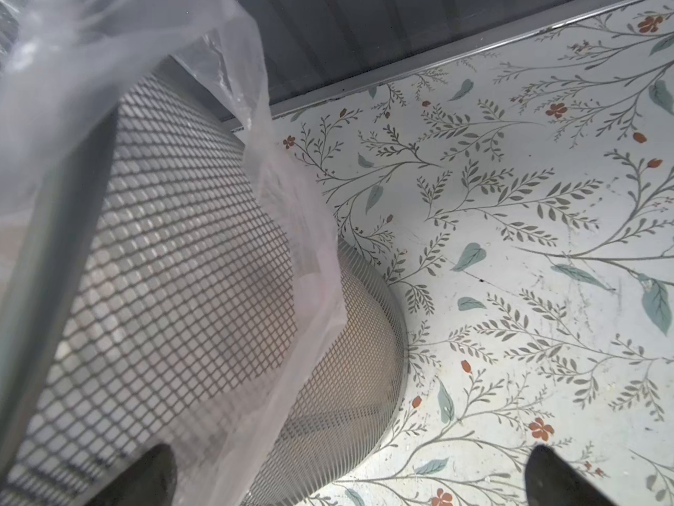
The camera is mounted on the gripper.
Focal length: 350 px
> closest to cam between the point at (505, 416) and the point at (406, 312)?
point at (505, 416)
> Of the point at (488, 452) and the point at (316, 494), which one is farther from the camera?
point at (316, 494)
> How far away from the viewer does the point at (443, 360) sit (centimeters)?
29.2
